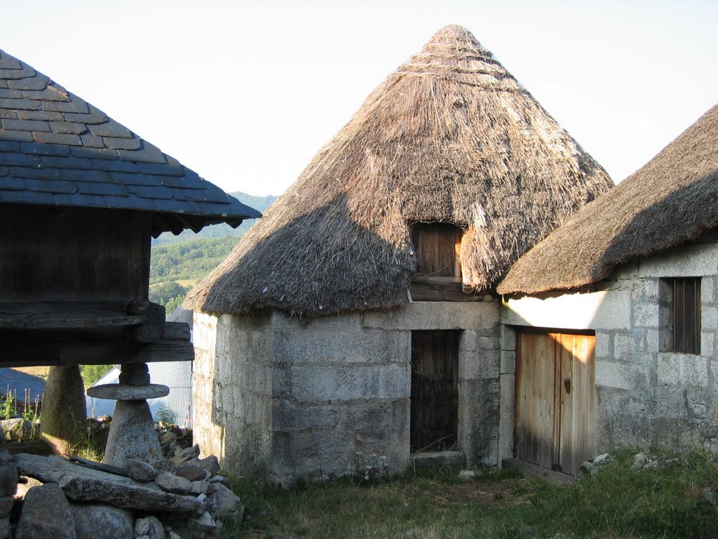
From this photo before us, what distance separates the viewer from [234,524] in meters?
6.53

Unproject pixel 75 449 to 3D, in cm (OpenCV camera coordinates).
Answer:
(-309, 196, 880)

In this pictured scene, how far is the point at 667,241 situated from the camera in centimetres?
661

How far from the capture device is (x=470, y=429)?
915cm

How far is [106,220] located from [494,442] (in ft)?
17.2

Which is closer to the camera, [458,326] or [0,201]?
[0,201]

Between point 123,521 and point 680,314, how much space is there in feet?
15.8

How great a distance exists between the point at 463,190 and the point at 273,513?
422 cm

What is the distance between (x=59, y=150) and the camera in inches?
229

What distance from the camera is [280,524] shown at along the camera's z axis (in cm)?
690

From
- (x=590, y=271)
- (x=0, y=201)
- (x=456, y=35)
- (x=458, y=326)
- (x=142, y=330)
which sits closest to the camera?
(x=0, y=201)

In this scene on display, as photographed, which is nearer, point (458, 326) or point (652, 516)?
point (652, 516)

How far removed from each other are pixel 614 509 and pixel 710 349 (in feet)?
5.06

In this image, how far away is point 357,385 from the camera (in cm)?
857

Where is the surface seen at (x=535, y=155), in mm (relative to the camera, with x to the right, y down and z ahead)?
(2198, -1420, 10070)

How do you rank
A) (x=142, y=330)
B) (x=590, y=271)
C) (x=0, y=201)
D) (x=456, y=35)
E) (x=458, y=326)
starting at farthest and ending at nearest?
(x=456, y=35)
(x=458, y=326)
(x=590, y=271)
(x=142, y=330)
(x=0, y=201)

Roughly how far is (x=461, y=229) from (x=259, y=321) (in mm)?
2531

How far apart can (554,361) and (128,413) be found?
14.8ft

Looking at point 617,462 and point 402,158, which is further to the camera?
point 402,158

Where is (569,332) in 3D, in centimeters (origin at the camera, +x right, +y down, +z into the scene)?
(220, 65, 843)

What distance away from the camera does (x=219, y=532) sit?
6289 millimetres

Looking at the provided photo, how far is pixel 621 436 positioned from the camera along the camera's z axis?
24.2ft

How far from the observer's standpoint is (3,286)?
5.77 m
